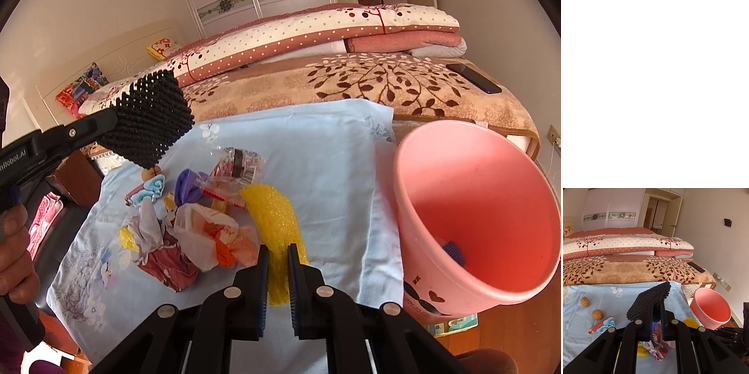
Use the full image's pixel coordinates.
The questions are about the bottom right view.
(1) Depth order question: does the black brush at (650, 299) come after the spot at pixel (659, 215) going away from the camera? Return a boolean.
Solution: False
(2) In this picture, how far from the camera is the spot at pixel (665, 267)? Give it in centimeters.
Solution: The depth is 54.0 centimeters.
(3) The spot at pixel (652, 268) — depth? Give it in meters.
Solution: Looks like 0.501 meters.
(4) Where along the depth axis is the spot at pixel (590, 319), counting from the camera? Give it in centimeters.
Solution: Its depth is about 19.8 centimeters.
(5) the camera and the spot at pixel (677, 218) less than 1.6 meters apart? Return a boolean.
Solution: False
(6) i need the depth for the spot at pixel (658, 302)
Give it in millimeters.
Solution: Close to 123 millimeters.
